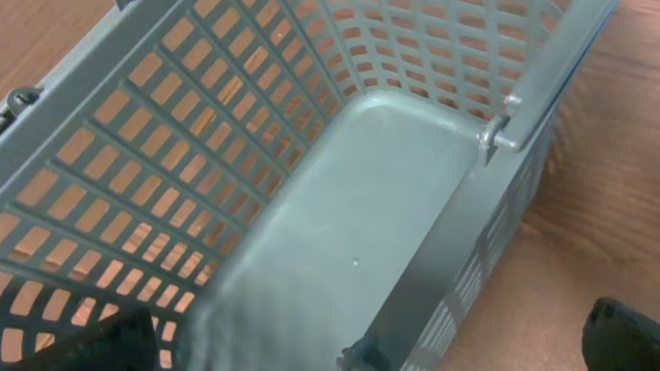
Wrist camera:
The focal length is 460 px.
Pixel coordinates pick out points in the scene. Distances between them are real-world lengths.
The direct distance between pixel (70, 4) and pixel (340, 217) works out to 0.334 m.
Between pixel (340, 217) and pixel (619, 366), the lens is nearest to pixel (619, 366).
In the real scene, pixel (412, 242) and pixel (9, 106) are separated by 0.328 m, point to point.
Looking through the camera, pixel (9, 106) is about 0.296 m away.
The estimated depth of pixel (534, 330) from the camera is 0.384 m.
Pixel (619, 61) lies at roughly 0.458 m from the camera.
Along the camera's viewing axis, pixel (70, 4) is 0.450 m out.
